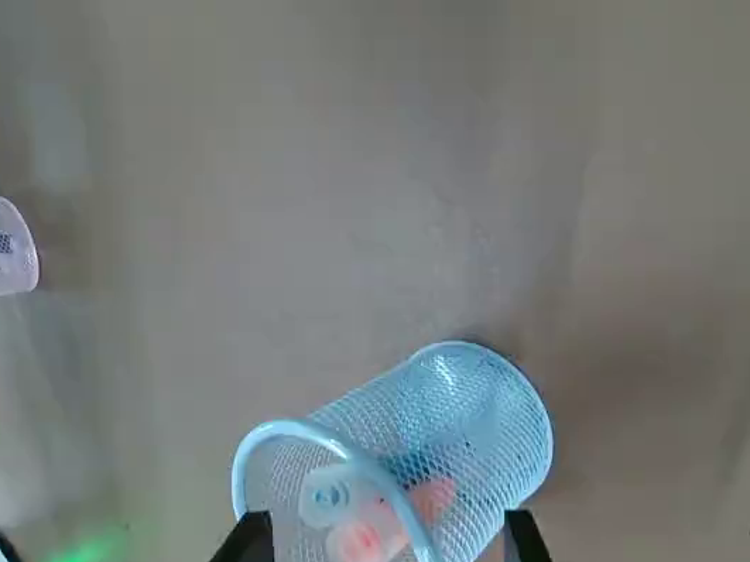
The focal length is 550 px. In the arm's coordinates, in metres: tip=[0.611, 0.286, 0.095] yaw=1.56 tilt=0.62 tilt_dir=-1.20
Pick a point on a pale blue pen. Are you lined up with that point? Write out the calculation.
Pale blue pen: pixel (328, 499)
Where the gripper would land if lowered vertically: (391, 525)
Offset right in the picture ≈ -0.013 m
Offset up in the picture ≈ 0.011 m
Picture right, in the arm's axes = (cos(yaw), sin(yaw)) = (cos(1.56), sin(1.56)) = (0.011, 1.000)
Picture up, in the arm's axes = (-sin(yaw), cos(yaw)) = (-1.000, 0.011)
Move = offset right × picture right + offset up × picture up = -0.013 × (0.011, 1.000) + 0.011 × (-1.000, 0.011) = (-0.011, -0.013) m
Goal = tip + move = (0.611, 0.286) + (-0.011, -0.013) = (0.600, 0.273) m
Length of the move = √((-0.011)² + (-0.013)²) = 0.017 m
Lined up (within 0.02 m)? 0.017 < 0.02, so yes
